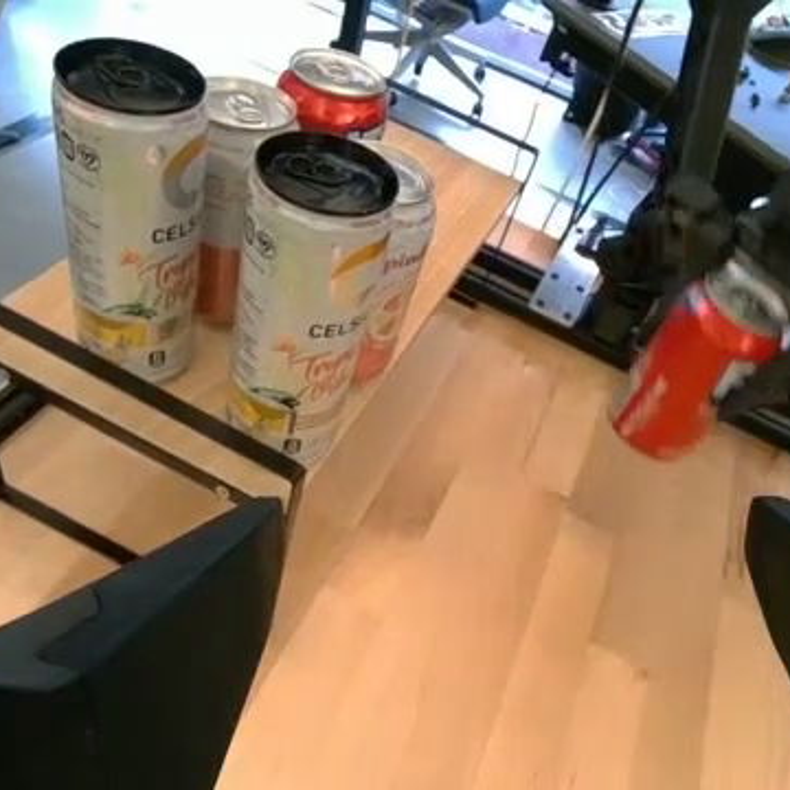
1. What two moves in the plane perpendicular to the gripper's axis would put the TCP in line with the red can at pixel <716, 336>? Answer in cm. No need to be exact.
Right by 15 centimeters, down by 5 centimeters
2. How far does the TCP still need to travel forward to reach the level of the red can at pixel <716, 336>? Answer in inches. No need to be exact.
12 inches
